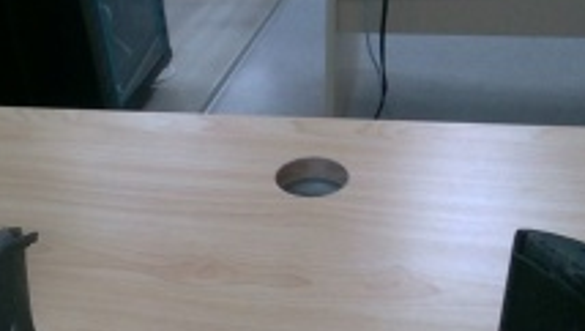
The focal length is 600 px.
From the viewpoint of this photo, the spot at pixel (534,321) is nine centimetres away.
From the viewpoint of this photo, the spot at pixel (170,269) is thirty-four centimetres away.
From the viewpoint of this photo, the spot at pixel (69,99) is one hundred fifty-five centimetres away.
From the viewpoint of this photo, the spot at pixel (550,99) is one hundred ninety-four centimetres away.
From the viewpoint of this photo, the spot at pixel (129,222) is thirty-seven centimetres away.
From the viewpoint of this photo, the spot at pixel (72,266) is thirty-four centimetres away.
